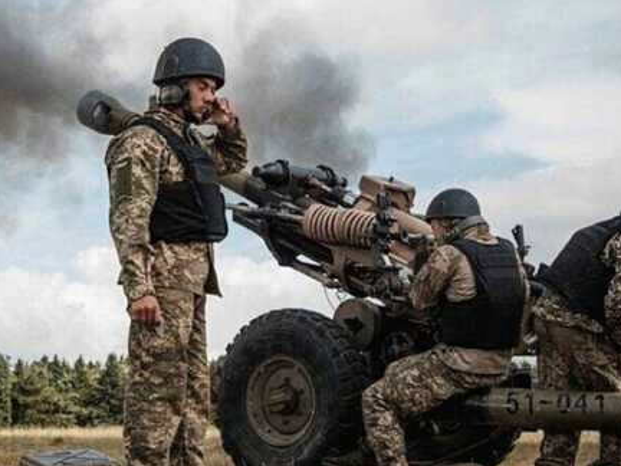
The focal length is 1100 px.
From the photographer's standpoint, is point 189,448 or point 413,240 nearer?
point 189,448

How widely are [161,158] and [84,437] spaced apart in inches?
889

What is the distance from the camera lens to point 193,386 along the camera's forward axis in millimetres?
6550

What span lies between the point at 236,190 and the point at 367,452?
3.07m

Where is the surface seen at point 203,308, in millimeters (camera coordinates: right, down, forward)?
(-644, 454, 6624)

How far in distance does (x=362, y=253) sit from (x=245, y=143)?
2.29 metres

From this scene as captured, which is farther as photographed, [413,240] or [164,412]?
[413,240]

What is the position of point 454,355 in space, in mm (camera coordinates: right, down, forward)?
(1019, 868, 7852)

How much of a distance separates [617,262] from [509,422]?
1.37 meters

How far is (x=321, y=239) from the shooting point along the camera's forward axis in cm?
932

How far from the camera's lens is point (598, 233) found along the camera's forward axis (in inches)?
324

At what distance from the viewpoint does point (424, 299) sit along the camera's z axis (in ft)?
25.8

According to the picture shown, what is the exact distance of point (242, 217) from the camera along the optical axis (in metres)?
10.1

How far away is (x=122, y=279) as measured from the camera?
6.07m

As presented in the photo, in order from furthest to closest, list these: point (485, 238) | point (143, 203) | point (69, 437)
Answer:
point (69, 437), point (485, 238), point (143, 203)

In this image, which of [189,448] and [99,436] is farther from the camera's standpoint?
[99,436]

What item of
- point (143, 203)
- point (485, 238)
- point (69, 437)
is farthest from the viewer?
point (69, 437)

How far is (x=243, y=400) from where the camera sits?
8.78 meters

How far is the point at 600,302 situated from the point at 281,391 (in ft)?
8.12

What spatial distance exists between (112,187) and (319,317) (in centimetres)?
269

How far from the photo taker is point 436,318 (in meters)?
8.10

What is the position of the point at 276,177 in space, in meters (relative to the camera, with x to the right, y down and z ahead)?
(-0.30, -0.50, 9.88)

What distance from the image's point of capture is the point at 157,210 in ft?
21.1
